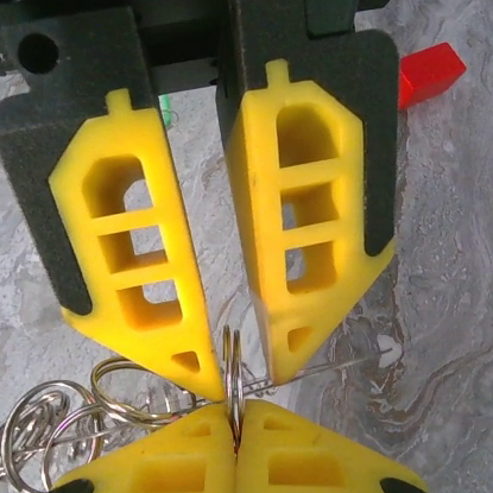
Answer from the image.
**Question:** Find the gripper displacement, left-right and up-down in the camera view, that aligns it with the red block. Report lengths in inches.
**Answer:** 6.1 right, then 1.9 up

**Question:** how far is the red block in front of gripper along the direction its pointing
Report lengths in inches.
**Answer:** 12.3

